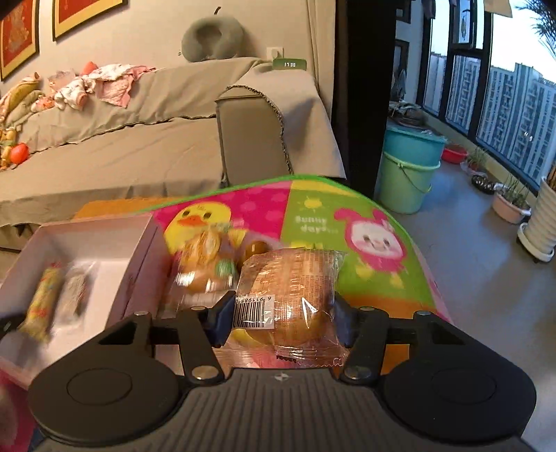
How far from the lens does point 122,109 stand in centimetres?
103.6

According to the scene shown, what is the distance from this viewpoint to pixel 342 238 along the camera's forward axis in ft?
0.994

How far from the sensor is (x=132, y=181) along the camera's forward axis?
0.657 metres

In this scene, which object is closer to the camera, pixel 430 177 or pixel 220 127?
pixel 220 127

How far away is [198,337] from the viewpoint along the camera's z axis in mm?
72

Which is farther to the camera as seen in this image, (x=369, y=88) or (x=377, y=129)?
(x=377, y=129)

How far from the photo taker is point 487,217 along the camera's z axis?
1314 millimetres

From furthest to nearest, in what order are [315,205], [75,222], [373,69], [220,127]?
[373,69]
[220,127]
[315,205]
[75,222]

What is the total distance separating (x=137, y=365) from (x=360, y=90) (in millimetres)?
1010

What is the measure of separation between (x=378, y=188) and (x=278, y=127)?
903mm

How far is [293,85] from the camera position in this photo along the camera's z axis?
568mm

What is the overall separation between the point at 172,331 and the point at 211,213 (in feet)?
0.952

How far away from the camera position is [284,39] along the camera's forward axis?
1.026 meters

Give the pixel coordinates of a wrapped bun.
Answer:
[288,299]

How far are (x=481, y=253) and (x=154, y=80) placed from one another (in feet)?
6.182

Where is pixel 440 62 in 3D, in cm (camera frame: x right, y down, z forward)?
(194.3, -211.5, 219.5)

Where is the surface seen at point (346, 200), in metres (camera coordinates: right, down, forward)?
(0.096, -0.051, 0.374)

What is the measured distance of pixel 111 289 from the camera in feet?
0.807
